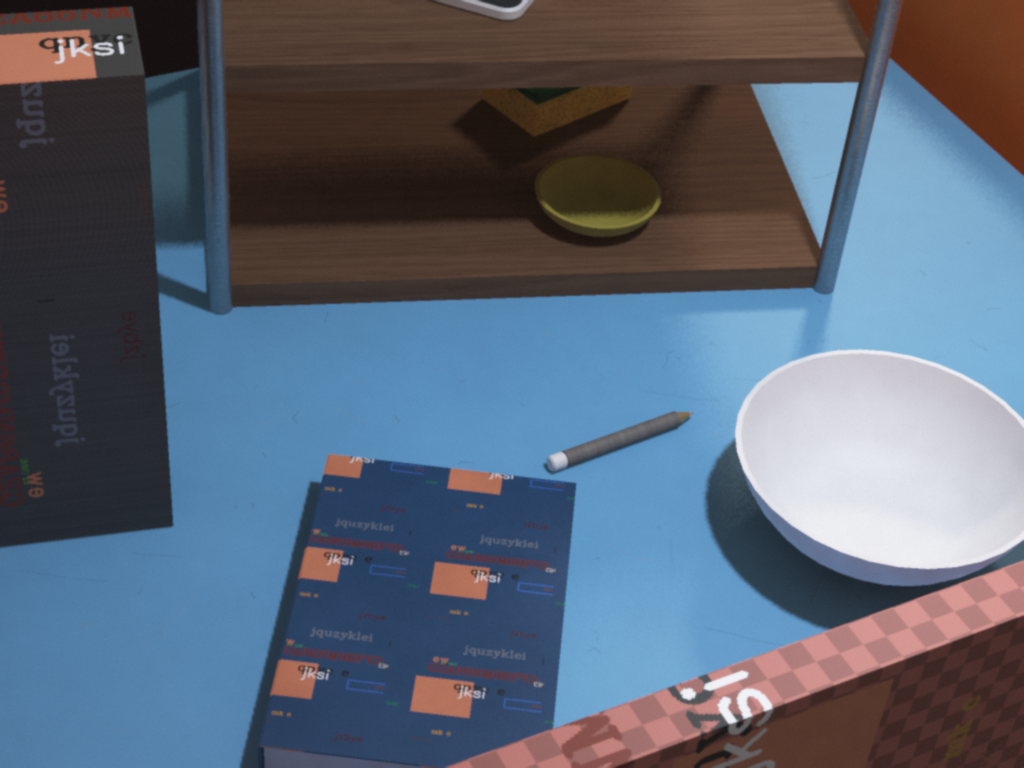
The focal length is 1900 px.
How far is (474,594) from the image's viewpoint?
3.160ft

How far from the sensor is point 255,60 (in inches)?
41.22

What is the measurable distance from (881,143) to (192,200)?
1.585ft

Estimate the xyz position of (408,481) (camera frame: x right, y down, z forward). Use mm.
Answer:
(-56, 52, 1020)

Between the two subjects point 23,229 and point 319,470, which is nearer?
point 23,229

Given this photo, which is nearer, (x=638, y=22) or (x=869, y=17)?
(x=638, y=22)

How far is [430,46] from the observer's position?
1.071m

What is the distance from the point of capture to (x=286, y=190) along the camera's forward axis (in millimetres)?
1218

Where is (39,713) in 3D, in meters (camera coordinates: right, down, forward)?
(-0.228, 0.159, 0.916)

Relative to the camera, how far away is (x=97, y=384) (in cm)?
93.7

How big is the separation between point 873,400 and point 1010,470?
8.9 cm

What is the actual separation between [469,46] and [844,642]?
0.552 meters

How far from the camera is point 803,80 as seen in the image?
1.102m

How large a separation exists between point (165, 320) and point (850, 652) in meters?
0.630

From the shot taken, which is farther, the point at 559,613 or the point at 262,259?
the point at 262,259

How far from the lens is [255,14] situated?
3.552 ft

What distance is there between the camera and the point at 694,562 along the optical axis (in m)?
1.023
